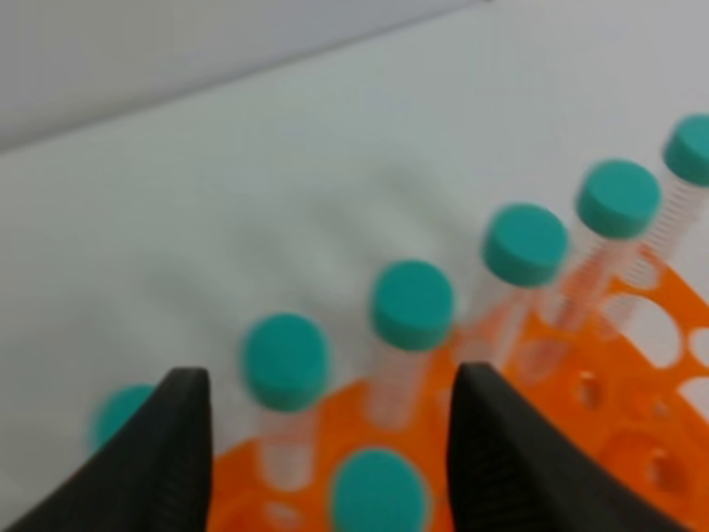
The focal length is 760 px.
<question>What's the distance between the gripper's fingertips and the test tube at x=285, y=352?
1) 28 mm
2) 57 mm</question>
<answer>2) 57 mm</answer>
